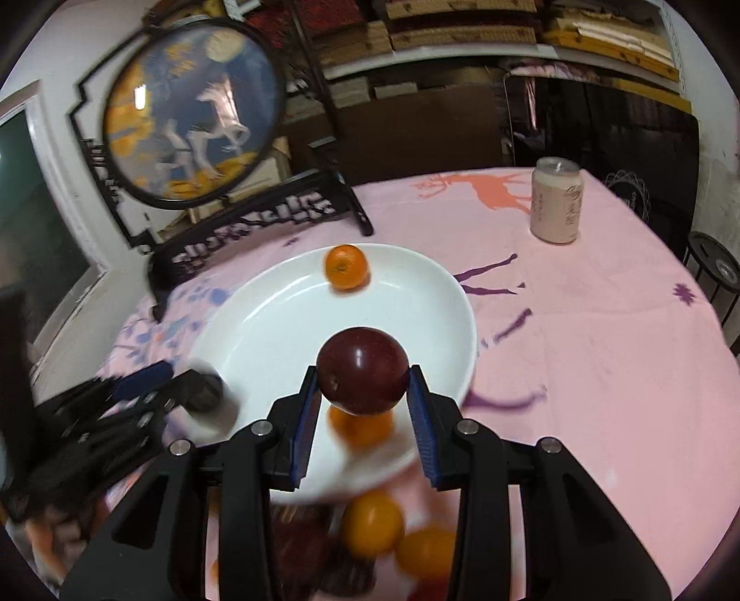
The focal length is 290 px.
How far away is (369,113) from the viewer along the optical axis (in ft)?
2.922

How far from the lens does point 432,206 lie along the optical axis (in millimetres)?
403

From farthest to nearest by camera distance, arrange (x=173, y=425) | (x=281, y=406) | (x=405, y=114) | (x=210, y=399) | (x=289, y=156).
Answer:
1. (x=289, y=156)
2. (x=405, y=114)
3. (x=173, y=425)
4. (x=210, y=399)
5. (x=281, y=406)

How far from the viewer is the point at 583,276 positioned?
0.228 meters

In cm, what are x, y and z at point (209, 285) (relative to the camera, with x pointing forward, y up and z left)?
(39.7, 2.5, 24.5)

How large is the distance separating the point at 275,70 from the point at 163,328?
1.379 feet

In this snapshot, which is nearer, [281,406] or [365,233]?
[281,406]

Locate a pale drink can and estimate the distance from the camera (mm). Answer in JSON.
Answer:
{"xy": [555, 205], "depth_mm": 246}

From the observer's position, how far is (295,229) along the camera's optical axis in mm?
458

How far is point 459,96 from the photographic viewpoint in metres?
0.764

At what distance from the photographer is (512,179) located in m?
0.415

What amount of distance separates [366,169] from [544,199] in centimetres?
90.9

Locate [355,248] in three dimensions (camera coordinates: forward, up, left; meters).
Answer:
(0.283, 0.053, 0.011)

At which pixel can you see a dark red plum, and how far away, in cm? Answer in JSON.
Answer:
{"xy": [362, 369], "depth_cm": 10.9}

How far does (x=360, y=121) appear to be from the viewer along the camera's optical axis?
919 mm

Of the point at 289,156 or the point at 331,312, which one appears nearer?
the point at 331,312

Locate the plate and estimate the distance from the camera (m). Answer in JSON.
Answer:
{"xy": [278, 324], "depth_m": 0.285}

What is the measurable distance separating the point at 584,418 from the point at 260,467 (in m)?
0.198

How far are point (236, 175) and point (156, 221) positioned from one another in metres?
1.138

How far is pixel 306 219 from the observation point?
438mm
